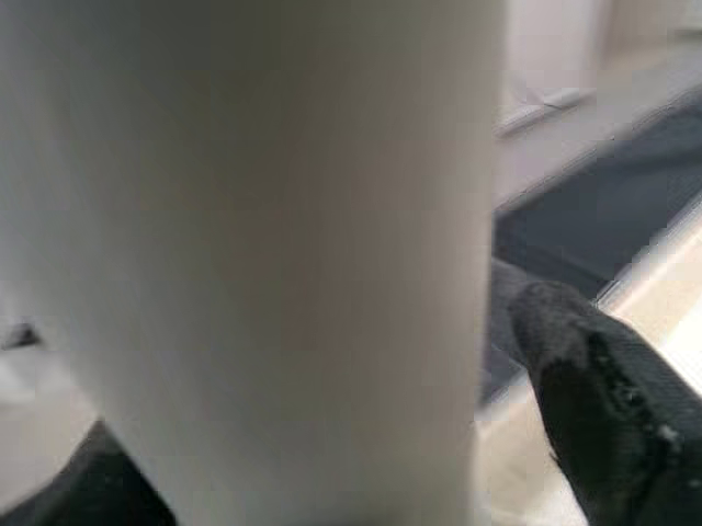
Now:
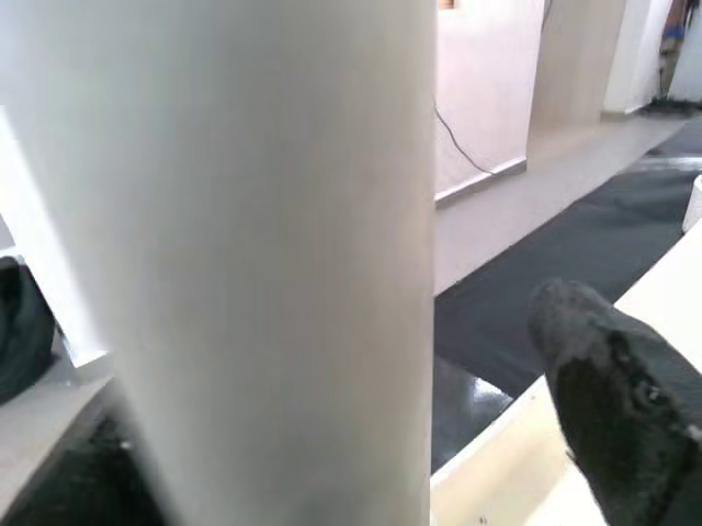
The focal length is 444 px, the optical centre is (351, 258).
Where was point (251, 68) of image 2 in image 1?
out of view
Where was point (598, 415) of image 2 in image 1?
on the gripper
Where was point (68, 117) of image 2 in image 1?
out of view
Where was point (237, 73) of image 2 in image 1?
out of view
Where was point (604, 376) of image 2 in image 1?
on the gripper
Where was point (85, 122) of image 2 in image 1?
out of view
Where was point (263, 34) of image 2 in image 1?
out of view
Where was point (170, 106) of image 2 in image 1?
out of view
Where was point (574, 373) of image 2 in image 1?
on the gripper
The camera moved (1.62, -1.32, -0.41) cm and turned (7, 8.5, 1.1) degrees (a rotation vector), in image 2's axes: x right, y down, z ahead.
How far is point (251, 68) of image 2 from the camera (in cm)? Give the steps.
Match in image 1: out of view, so can't triangulate
Depth ≈ 3.8 cm
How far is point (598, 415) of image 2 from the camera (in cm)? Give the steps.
Match in image 1: it moves with the camera, so can't triangulate
Depth ≈ 6.9 cm
